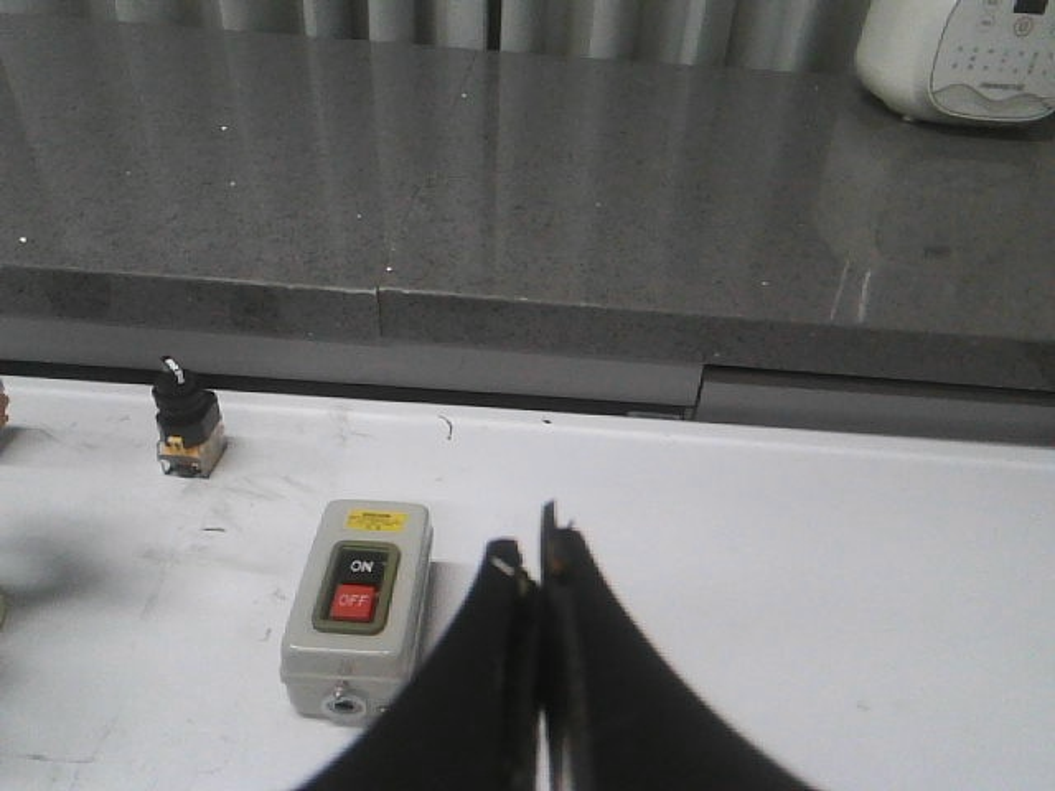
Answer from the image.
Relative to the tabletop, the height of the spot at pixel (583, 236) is 9.3 cm.
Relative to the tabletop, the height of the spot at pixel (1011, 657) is 0.0 cm.
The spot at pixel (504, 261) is 9.4 cm above the tabletop.
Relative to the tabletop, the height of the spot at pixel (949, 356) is 7.8 cm.
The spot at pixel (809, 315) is 9.5 cm above the tabletop.
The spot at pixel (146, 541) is 0.0 cm above the tabletop.
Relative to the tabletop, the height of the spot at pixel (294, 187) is 9.4 cm.
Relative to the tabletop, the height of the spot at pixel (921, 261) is 9.4 cm.
